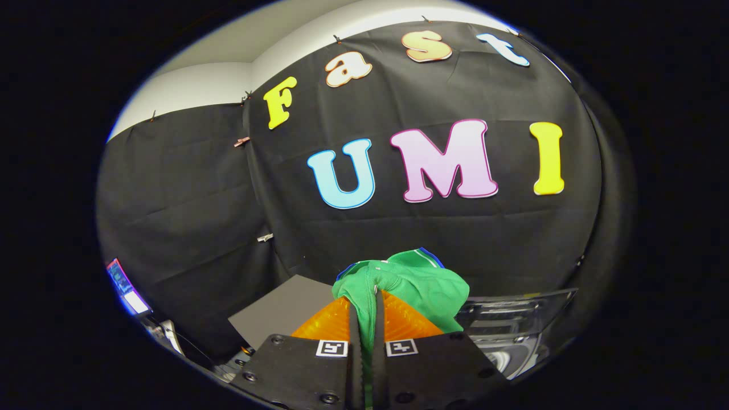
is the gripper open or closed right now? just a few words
closed or nearly closed
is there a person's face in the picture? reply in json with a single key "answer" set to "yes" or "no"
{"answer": "no"}
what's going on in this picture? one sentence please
a fisheye view of a gripper with orange fingers at some green fabric, in front of a black cloth backdrop with colourful letters spelling "fast umi".
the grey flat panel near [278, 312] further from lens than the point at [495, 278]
No.
